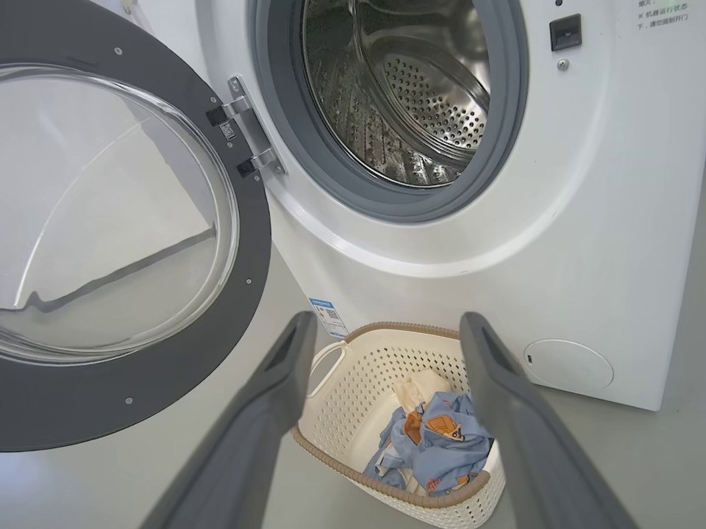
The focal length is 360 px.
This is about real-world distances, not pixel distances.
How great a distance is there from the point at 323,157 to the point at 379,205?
0.337ft

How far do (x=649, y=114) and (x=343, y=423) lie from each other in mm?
478

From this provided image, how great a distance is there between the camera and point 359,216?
0.492 metres

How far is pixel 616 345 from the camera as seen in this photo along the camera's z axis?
0.361 meters

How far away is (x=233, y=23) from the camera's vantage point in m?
0.406

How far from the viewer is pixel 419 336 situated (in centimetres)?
49.6

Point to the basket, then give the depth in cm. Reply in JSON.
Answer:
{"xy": [362, 367], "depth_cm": 53.5}

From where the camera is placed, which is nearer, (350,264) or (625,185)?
(625,185)

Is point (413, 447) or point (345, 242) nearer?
point (413, 447)

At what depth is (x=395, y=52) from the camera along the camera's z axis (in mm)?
616

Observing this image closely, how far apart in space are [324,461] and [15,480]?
0.787 meters

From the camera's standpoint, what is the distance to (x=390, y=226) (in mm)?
467

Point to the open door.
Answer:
[89, 411]

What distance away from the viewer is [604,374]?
39.7cm

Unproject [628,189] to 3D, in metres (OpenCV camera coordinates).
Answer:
(0.209, -0.057, 0.262)

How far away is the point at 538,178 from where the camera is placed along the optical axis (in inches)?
12.32

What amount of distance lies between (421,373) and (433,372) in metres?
0.018

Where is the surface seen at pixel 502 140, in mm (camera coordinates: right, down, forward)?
(131, -109, 310)

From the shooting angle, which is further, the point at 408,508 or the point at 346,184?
the point at 346,184
